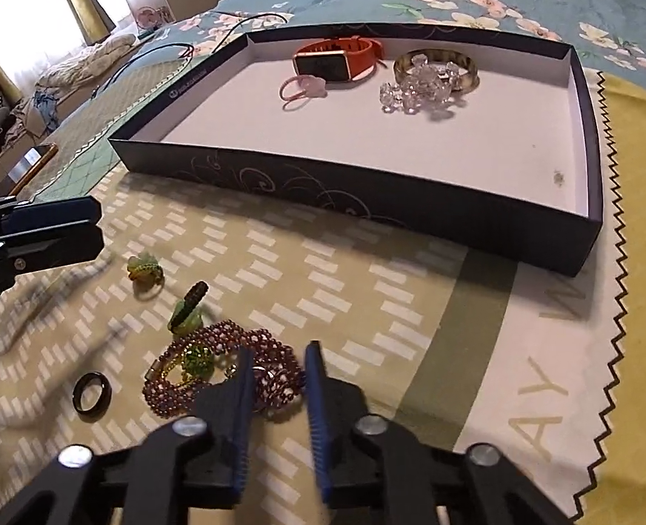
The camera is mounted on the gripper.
Estimate depth: the spot at pixel (399, 125). No need to be exact.
=> 210 millimetres
How far is the spot at pixel (64, 150) to the spot at pixel (399, 125)? No need to be exact.
=> 367 millimetres
What's the 3D distance the spot at pixel (552, 247) to the spot at pixel (539, 299)? No need to be exact.
=> 21 millimetres
What is the distance between the camera and the spot at pixel (539, 299)? No need to be exact.
=> 127 millimetres
need distance the spot at pixel (591, 225) to the spot at pixel (479, 425)
No need to be exact.
=> 78 millimetres
